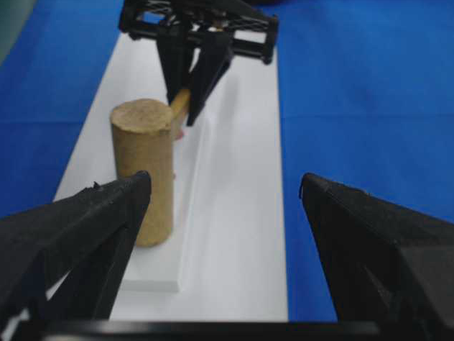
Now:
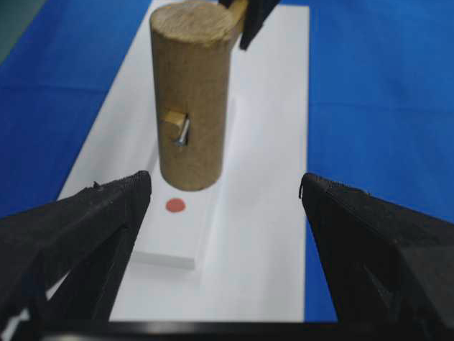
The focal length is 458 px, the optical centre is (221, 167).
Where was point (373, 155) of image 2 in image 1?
[345, 164]
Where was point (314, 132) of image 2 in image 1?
[287, 146]
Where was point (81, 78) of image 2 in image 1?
[56, 111]
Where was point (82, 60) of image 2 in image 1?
[56, 94]
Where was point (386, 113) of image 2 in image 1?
[355, 121]
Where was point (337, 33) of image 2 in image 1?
[303, 47]
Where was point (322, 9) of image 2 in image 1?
[287, 25]
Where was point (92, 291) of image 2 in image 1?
on the gripper
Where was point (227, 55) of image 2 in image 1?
moved
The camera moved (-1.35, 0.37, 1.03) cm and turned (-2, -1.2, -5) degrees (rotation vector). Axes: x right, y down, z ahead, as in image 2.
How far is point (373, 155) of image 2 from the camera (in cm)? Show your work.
Same point in image 1: (345, 164)
Lens distortion: small
With the camera's turn undone = (345, 164) rotated by (2, 1.2, 5) degrees = (356, 159)
Disparity in x = 356 − 373 = -17 px
Pixels from centre = 356 − 221 = 135 px
Depth = (focal length × move right − pixels from centre × move ahead) / disparity = (458 × (-1.35) − 135 × 1.03) / (-17) = (-618.3 − 139.05) / (-17) = -757.35 / (-17) = 44.6 cm
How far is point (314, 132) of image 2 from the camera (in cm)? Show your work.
Same point in image 1: (287, 146)
Lens distortion: small
With the camera's turn undone = (287, 146) rotated by (2, 1.2, 5) degrees = (299, 136)
Disparity in x = 299 − 314 = -15 px
Pixels from centre = 299 − 221 = 78 px
Depth = (focal length × move right − pixels from centre × move ahead) / disparity = (458 × (-1.35) − 78 × 1.03) / (-15) = (-618.3 − 80.34) / (-15) = -698.64 / (-15) = 46.6 cm
